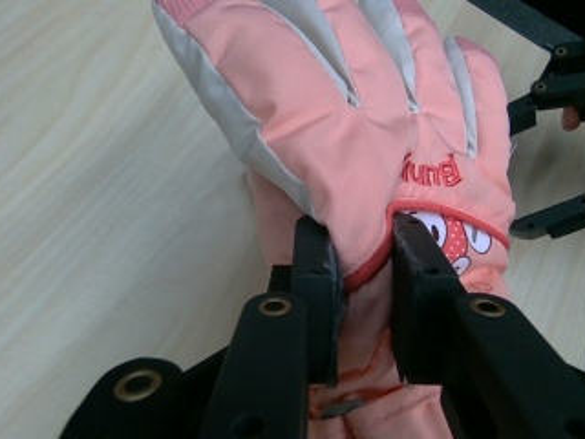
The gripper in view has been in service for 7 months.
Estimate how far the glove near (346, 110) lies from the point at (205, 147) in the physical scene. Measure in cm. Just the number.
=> 16.8
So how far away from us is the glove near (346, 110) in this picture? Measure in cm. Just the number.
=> 9.6
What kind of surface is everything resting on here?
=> A pale wood-grain surface
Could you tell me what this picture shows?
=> A black gripper is reaching down to a pink and grey glove with red trim and a cartoon design, lying on a light wood-grain surface.
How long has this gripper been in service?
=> 7 months
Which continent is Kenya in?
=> Africa
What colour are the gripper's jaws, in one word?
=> Black
